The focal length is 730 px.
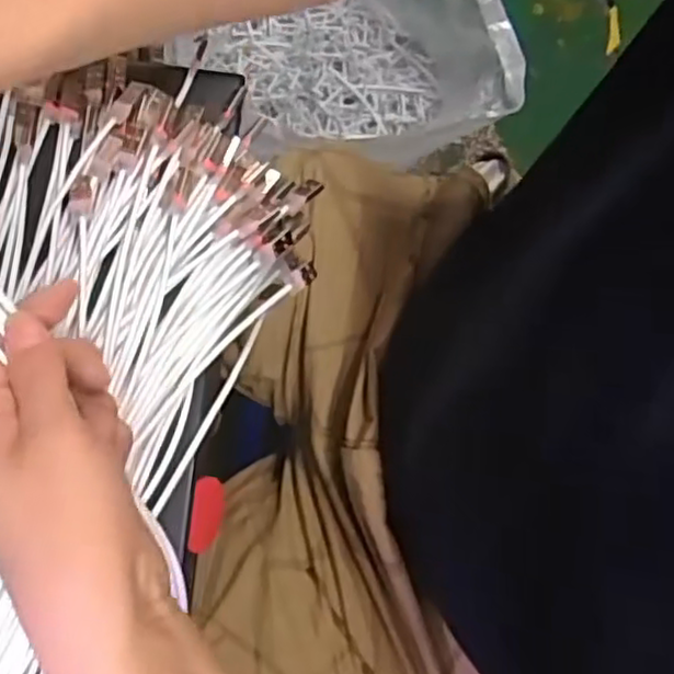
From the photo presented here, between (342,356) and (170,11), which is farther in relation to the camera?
(342,356)

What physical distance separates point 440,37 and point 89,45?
62.6 cm

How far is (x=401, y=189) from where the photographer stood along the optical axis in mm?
600

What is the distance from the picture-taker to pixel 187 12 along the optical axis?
332 millimetres

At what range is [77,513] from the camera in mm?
259

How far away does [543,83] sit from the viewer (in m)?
1.424

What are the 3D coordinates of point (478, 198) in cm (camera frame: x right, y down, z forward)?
(9.9, -10.5, 55.9)

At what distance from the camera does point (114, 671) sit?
0.829 feet

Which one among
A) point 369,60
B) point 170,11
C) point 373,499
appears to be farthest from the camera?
point 369,60

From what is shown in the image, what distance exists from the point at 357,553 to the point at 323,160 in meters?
0.287

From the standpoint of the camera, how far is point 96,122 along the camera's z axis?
383mm

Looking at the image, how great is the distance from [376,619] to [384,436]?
121 millimetres

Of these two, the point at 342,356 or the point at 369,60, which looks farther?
the point at 369,60

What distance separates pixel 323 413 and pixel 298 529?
8.8 centimetres

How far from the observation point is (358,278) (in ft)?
1.865

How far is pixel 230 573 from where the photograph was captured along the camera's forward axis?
1.844 ft

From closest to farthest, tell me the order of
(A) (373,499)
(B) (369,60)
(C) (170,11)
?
(C) (170,11)
(A) (373,499)
(B) (369,60)

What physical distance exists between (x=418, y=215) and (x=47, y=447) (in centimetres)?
36.8

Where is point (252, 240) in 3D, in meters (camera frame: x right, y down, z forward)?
(-0.047, -0.054, 0.398)

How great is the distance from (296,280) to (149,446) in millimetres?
132

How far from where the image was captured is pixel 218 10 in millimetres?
341

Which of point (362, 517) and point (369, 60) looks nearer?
point (362, 517)

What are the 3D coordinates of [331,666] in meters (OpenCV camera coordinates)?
(-0.011, 0.205, 0.528)
